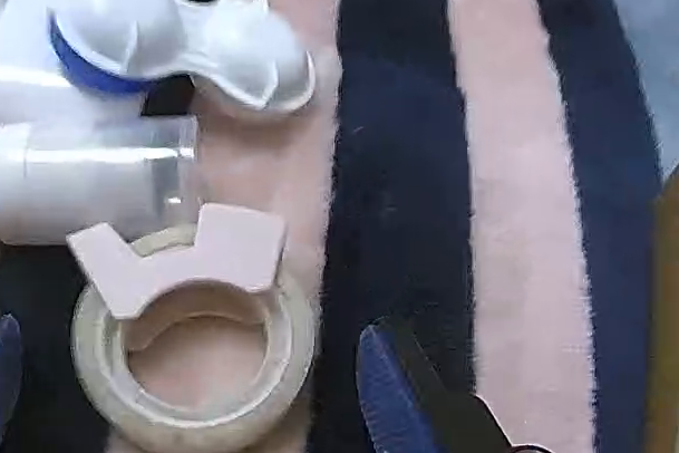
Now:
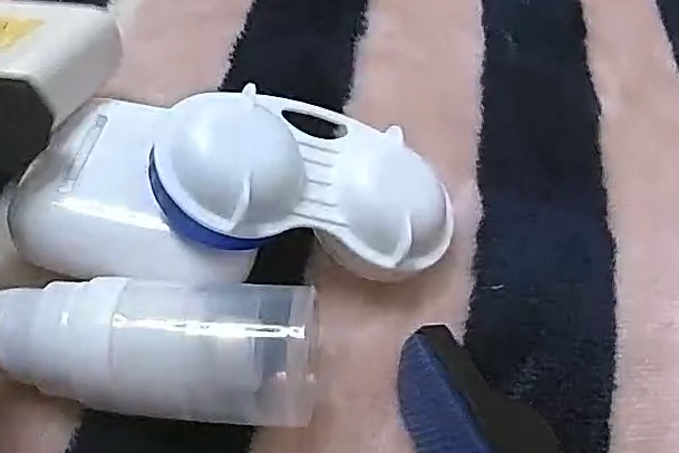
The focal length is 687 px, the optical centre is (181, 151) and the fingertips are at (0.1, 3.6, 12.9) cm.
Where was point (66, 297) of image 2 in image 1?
out of view
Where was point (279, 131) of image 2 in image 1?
out of view
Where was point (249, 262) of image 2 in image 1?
[139, 103]
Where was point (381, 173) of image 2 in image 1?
[250, 31]
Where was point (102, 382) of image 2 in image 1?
[15, 216]
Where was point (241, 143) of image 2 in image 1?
out of view
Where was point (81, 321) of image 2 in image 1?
out of view
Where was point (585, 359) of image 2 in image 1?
[443, 190]
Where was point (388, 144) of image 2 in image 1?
[255, 10]
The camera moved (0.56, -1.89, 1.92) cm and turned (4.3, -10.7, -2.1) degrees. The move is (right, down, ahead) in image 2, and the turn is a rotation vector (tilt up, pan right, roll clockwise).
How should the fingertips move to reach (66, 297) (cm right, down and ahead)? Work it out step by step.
Match in image 1: out of view, so can't triangulate
Depth ≈ 11.7 cm
Right of the camera = (x − centre x) × depth / focal length = (66 − 181) × 11.7 / 687 = -2.0 cm
Down from the camera = (y − centre y) × depth / focal length = (297 − 151) × 11.7 / 687 = 2.5 cm
From the fingertips = (right, down, depth) − fingertips = (-2.0, 2.5, 11.7) − (0.1, 3.6, 12.9) = (-2.1, -1.1, -1.2) cm
If I closed now, would that point be between the fingertips? maybe
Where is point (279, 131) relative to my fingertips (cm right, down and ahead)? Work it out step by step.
Match in image 1: out of view, so can't triangulate
Depth ≈ 12.5 cm
Right of the camera = (x − centre x) × depth / focal length = (279 − 181) × 12.5 / 687 = 1.8 cm
Down from the camera = (y − centre y) × depth / focal length = (131 − 151) × 12.5 / 687 = -0.4 cm
From the fingertips = (right, down, depth) − fingertips = (1.8, -0.4, 12.5) − (0.1, 3.6, 12.9) = (1.7, -4.0, -0.4) cm
If I closed now, would that point be between the fingertips? no
